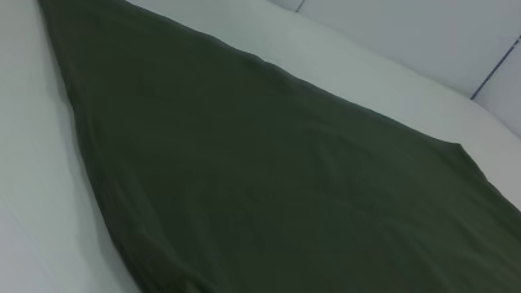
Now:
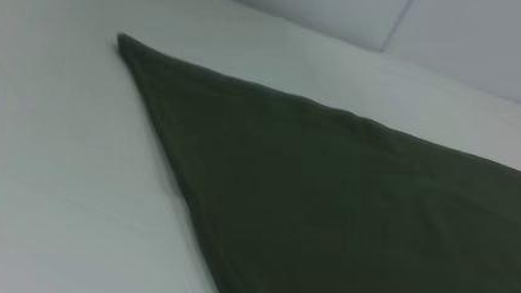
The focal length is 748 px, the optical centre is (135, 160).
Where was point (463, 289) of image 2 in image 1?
[342, 219]
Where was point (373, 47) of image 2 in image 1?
[290, 6]
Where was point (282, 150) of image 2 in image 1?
[182, 79]
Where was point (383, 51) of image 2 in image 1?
[299, 11]
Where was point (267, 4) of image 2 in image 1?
out of view
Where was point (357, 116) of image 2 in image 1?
[263, 61]
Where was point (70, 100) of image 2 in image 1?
out of view
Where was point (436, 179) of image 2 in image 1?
[332, 125]
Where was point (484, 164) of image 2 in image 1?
[381, 119]
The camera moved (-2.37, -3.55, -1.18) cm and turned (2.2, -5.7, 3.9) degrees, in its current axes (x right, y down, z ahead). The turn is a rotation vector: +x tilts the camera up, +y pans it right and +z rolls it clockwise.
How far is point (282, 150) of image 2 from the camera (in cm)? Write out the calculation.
In image 1: (182, 79)
Lens distortion: small
Corrected for the turn = (182, 79) rotated by (-2.2, 5.7, -3.9) degrees = (252, 102)
Disparity in y = 102 - 150 = -48 px
Pixels from centre = 102 - 160 = -58 px
Depth = (focal length · move down - pixels from centre · move ahead) / disparity = (748 · (-3.55) - (-58) · (-1.18)) / (-48) = (-2655.4 - 68.44) / (-48) = -2723.84 / (-48) = 56.7 cm
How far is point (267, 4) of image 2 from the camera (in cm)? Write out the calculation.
In image 1: out of view, so can't triangulate
Estimated depth ≈ 101.7 cm
